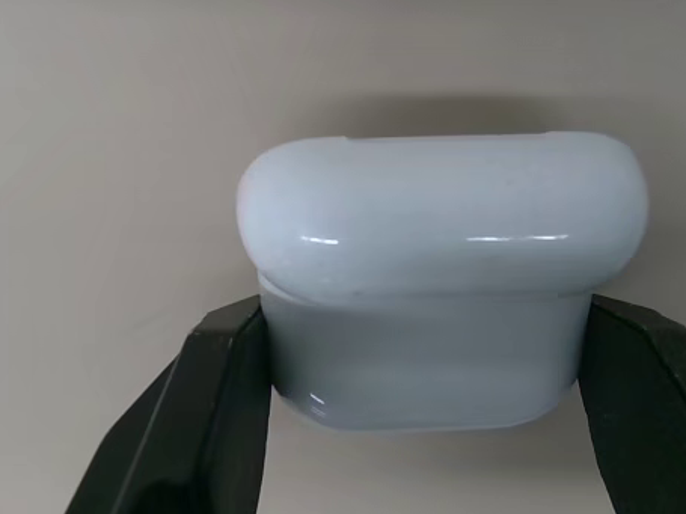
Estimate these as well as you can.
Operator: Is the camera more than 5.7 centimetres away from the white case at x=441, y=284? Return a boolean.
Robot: true
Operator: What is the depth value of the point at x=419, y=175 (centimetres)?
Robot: 7.4 centimetres or so.
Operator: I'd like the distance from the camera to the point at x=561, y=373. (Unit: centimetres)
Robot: That's 8.6 centimetres.
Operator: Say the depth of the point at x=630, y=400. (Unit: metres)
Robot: It's about 0.075 metres away.
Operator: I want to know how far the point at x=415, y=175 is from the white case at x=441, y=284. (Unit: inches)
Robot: approx 0.6 inches
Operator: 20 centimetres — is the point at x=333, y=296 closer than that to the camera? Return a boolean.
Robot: true
